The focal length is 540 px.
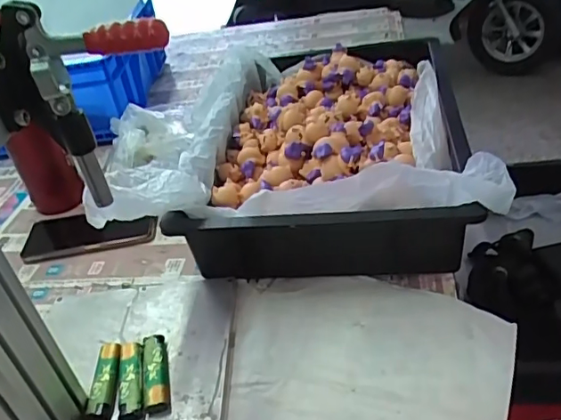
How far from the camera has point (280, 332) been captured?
20.27 inches

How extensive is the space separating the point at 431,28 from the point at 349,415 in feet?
6.106

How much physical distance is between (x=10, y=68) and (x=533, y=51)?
2.283m

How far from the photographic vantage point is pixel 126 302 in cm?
57.2

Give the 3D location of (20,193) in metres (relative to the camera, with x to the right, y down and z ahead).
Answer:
(-0.390, -0.025, 0.810)

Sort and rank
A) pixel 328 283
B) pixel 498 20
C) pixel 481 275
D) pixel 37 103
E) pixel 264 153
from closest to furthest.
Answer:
pixel 37 103 → pixel 328 283 → pixel 264 153 → pixel 481 275 → pixel 498 20

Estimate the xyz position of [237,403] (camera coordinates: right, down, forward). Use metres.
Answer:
(-0.037, 0.167, 0.465)

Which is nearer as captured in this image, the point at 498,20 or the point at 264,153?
the point at 264,153

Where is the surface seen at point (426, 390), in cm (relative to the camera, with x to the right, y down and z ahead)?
(12.1, 14.9, 44.7)

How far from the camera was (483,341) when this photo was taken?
18.98 inches

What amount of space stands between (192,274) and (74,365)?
6.35 inches

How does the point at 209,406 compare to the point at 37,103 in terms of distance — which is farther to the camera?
the point at 209,406

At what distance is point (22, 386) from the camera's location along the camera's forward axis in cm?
38.3

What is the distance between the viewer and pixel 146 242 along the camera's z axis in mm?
667

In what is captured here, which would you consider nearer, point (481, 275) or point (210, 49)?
point (481, 275)

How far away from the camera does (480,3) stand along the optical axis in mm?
2124

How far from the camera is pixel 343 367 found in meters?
0.472

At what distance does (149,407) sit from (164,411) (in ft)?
0.043

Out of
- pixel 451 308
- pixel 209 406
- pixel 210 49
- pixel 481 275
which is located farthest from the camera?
pixel 210 49

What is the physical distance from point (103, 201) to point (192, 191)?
0.114 metres

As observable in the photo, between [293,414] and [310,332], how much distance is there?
0.285 ft

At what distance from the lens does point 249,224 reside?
51.9cm

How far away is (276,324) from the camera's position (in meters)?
0.521
